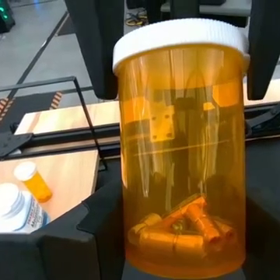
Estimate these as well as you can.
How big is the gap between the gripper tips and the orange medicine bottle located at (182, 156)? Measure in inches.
1.8
